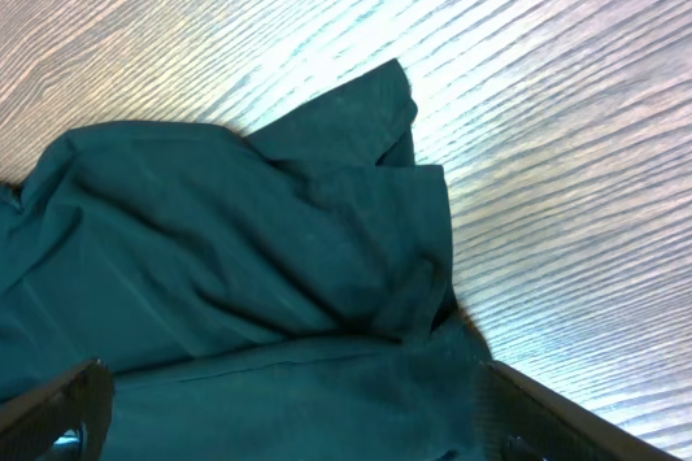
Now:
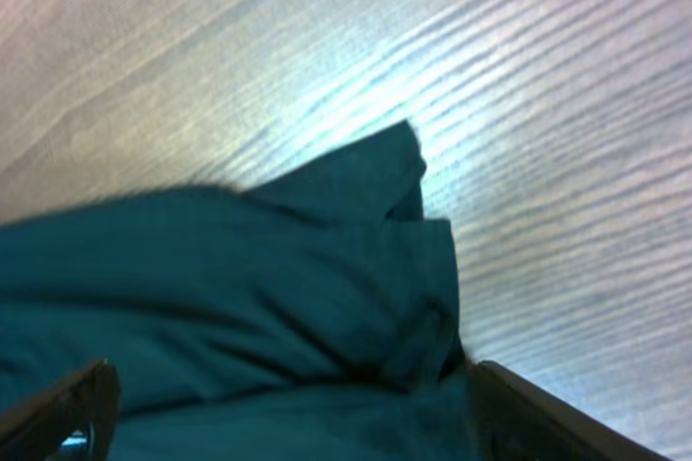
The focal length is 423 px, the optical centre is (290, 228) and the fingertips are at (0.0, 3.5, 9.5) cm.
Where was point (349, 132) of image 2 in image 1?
[335, 75]
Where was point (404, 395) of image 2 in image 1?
[396, 345]
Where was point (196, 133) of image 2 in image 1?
[174, 82]
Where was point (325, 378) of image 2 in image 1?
[317, 331]
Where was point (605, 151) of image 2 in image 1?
[604, 85]
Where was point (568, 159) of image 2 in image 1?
[564, 96]
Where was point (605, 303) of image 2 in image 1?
[599, 246]
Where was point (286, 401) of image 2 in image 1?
[276, 356]
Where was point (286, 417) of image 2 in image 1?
[277, 372]
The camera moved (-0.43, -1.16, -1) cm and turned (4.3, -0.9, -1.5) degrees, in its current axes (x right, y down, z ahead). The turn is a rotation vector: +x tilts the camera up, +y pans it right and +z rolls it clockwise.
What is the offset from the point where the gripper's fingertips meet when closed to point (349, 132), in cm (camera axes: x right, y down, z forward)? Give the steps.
In image 1: (335, 75)
Lens distortion: small
Corrected for the turn = (335, 75) rotated by (-4.3, 0.9, 1.5) degrees = (344, 111)
Parallax in y = 111 - 132 = -21 px
Pixels from centre = 111 - 228 = -117 px
Depth = (focal length * move down - pixels from centre * move ahead) / parallax = (423 * (-1.16) - (-117) * (-1)) / (-21) = (-490.68 - 117) / (-21) = -607.68 / (-21) = 28.9 cm
Right of the camera = (x - centre x) * depth / focal length = (349 - 290) * 28.9 / 423 = 4.0 cm
Down from the camera = (y - centre y) * depth / focal length = (132 - 228) * 28.9 / 423 = -6.6 cm
From the fingertips = (right, down, depth) - fingertips = (4.0, -6.6, 28.9) - (0.0, 3.5, 9.5) = (4.0, -10.1, 19.4) cm
Between the fingers? no
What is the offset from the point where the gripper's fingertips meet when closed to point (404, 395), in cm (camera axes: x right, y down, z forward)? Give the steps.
In image 1: (396, 345)
Lens distortion: small
Corrected for the turn = (396, 345) rotated by (-4.3, 0.9, 1.5) degrees = (402, 383)
Parallax in y = 383 - 395 = -12 px
Pixels from centre = 383 - 228 = 155 px
Depth = (focal length * move down - pixels from centre * move ahead) / parallax = (423 * (-1.16) - 155 * (-1)) / (-12) = (-490.68 - (-155)) / (-12) = -335.68 / (-12) = 28.0 cm
Right of the camera ~ 7.6 cm
Down from the camera ~ 11.2 cm
From the fingertips = (right, down, depth) - fingertips = (7.6, 11.2, 28.0) - (0.0, 3.5, 9.5) = (7.6, 7.7, 18.5) cm
Between the fingers? no
